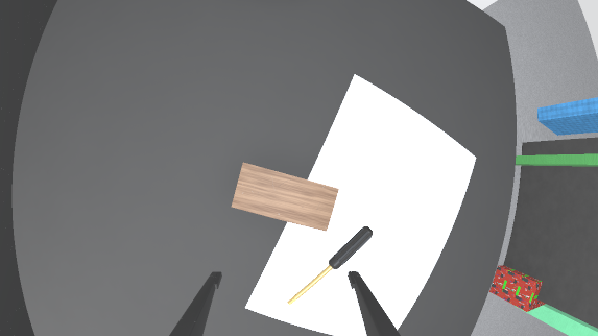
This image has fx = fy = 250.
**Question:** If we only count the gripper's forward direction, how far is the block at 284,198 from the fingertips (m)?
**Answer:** 0.042 metres

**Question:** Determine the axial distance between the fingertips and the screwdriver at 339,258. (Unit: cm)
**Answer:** 6.9 centimetres

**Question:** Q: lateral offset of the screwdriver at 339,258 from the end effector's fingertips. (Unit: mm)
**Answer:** right: 57 millimetres

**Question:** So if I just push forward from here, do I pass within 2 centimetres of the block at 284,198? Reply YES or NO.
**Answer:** NO

